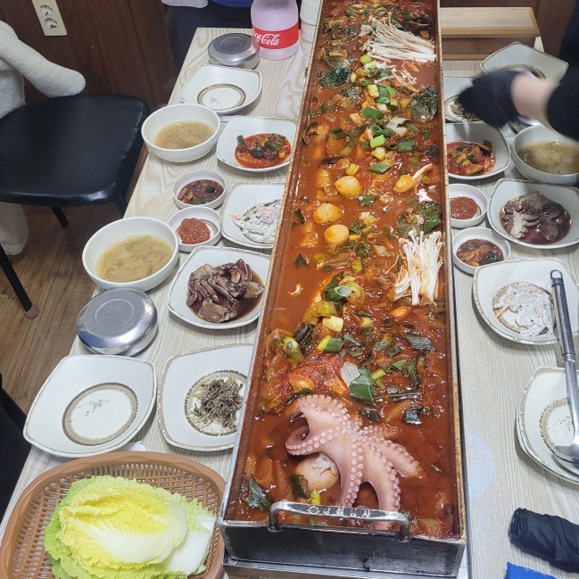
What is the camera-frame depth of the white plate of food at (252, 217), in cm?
106.8
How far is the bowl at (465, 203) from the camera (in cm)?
106.2
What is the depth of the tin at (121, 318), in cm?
93.8
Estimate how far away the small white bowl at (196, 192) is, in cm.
111.1
